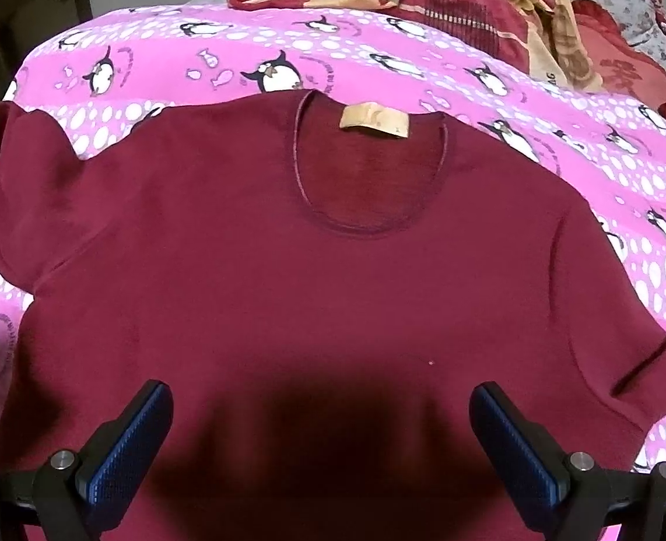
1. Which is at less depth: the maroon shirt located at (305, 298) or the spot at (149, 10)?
the maroon shirt located at (305, 298)
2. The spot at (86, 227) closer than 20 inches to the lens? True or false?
true
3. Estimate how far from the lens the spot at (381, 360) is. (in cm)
17.5 centimetres
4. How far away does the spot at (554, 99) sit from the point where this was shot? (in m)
0.336 metres
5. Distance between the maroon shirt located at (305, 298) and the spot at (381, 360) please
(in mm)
52 millimetres
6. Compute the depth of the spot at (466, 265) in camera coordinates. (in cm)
20.1 centimetres
